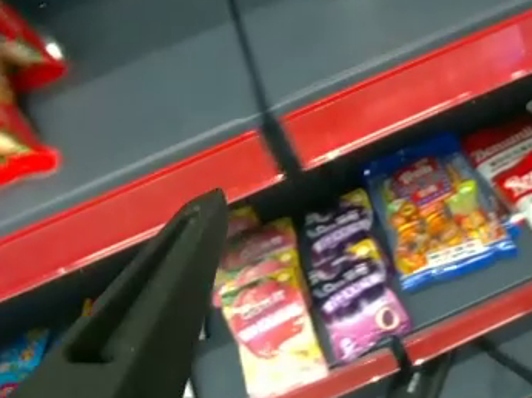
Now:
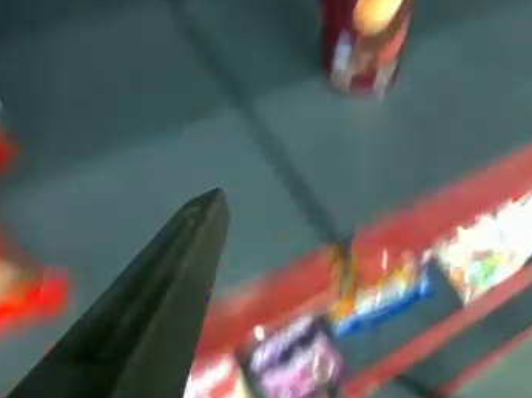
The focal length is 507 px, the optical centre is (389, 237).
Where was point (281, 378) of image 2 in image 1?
[346, 326]
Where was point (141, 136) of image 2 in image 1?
[150, 54]
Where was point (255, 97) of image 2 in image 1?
[245, 14]
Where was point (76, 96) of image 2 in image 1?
[121, 32]
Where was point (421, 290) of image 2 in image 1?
[502, 247]
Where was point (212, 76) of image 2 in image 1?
[218, 3]
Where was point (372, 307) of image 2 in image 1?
[443, 263]
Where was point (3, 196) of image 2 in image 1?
[50, 103]
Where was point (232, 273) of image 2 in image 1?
[169, 148]
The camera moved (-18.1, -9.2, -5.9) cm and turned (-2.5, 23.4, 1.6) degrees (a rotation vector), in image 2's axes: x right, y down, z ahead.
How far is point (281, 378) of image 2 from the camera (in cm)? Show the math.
In image 1: (346, 326)
Lens distortion: small
Corrected for the turn = (346, 326) rotated by (2.5, -23.4, -1.6) degrees = (121, 317)
Disparity in x = 121 − 281 = -160 px
Pixels from centre = 121 − 389 = -268 px
Depth = (focal length × move right − pixels from centre × move ahead) / disparity = (507 × (-18.1) − (-268) × (-5.9)) / (-160) = (-9176.7 − 1581.2) / (-160) = -10757.9 / (-160) = 67.2 cm
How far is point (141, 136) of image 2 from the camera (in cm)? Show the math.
In image 1: (150, 54)
Lens distortion: small
Corrected for the turn = (150, 54) rotated by (2.5, -23.4, -1.6) degrees = (-206, -34)
Disparity in x = -206 − 141 = -347 px
Pixels from centre = -206 − 389 = -595 px
Depth = (focal length × move right − pixels from centre × move ahead) / disparity = (507 × (-18.1) − (-595) × (-5.9)) / (-347) = (-9176.7 − 3510.5) / (-347) = -12687.2 / (-347) = 36.6 cm
